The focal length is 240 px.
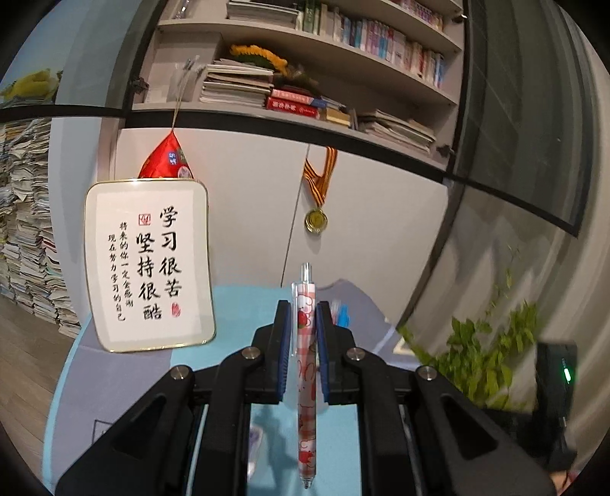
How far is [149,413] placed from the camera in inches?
1.75

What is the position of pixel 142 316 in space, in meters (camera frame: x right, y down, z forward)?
(-0.228, 0.094, 0.258)

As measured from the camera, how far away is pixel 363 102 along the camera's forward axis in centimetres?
76.2

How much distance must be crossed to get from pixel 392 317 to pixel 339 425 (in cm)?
74.8

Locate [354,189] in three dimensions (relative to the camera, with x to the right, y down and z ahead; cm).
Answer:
(13.7, -16.7, 63.0)

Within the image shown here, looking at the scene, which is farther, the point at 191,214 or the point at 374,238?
the point at 374,238

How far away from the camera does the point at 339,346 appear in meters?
0.086

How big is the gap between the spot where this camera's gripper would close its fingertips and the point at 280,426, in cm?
20.3

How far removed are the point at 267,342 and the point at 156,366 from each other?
0.904 ft

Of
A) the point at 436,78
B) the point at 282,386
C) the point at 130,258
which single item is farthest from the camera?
the point at 436,78

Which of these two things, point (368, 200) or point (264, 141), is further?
point (368, 200)

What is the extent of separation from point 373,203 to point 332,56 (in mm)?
486

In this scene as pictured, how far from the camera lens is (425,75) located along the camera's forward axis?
2.114ft

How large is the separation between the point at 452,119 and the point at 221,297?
91.7cm

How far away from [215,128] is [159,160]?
169 millimetres

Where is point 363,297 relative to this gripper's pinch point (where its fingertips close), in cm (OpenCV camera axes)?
(13.9, 8.0, 40.8)

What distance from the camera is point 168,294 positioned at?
0.282 metres

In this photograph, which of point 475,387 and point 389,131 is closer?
point 475,387

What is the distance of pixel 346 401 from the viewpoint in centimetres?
6.7

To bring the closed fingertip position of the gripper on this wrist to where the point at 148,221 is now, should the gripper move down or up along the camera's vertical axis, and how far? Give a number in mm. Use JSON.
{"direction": "up", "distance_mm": 72}

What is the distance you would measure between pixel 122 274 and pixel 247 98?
52.0cm

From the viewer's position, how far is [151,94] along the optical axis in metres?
0.448

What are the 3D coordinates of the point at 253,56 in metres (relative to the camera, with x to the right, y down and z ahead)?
(-0.152, -0.555, 0.491)

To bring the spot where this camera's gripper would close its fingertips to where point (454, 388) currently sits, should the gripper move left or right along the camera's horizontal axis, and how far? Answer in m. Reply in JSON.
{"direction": "right", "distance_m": 0.049}

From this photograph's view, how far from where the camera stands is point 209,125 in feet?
1.601

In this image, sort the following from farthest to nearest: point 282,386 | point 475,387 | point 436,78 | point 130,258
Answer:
point 436,78
point 475,387
point 130,258
point 282,386

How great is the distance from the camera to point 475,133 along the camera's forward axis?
616 millimetres
